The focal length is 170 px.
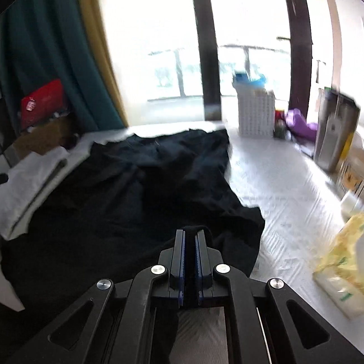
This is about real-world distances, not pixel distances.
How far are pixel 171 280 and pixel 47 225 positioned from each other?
1.016ft

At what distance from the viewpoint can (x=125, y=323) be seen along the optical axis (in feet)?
0.13

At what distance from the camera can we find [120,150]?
0.43 metres

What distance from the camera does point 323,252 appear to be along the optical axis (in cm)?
15.7

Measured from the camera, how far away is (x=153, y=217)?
0.814 feet

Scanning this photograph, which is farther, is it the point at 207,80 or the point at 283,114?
the point at 207,80

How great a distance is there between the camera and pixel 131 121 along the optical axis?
607mm

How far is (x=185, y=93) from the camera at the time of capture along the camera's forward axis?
566mm

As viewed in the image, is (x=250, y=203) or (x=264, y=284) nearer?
(x=264, y=284)

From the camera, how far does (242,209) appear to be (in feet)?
0.63

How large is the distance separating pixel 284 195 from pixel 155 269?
251mm

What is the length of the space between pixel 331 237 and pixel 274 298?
0.22m

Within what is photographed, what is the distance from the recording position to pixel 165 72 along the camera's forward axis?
0.52 metres

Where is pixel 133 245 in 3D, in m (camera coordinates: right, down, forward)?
(-0.065, 0.084, 0.213)

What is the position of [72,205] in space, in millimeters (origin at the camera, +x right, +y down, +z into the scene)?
(-211, 42, 282)

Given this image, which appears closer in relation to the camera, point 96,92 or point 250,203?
point 250,203

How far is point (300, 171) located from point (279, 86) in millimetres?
369

